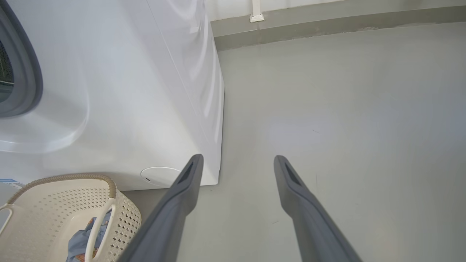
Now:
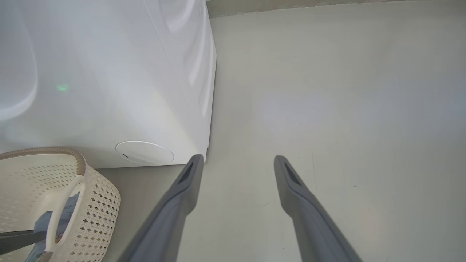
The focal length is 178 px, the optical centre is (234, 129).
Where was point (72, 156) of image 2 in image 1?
[104, 181]
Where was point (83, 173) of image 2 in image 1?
[114, 196]
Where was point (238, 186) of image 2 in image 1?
[248, 206]
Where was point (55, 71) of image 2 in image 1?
[104, 116]
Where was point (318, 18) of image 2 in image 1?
[315, 48]
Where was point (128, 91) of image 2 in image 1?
[159, 129]
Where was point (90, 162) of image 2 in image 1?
[116, 185]
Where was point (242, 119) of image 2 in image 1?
[249, 144]
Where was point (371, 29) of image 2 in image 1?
[365, 56]
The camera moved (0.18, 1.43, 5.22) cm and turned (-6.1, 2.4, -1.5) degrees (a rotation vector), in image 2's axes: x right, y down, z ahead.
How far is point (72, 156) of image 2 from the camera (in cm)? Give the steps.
Match in image 1: (104, 181)
Lens distortion: too large to triangulate
Depth by eye: about 31.3 cm
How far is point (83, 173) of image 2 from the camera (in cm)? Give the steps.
Match in image 1: (114, 196)
Lens distortion: too large to triangulate
Depth by eye: about 28.3 cm
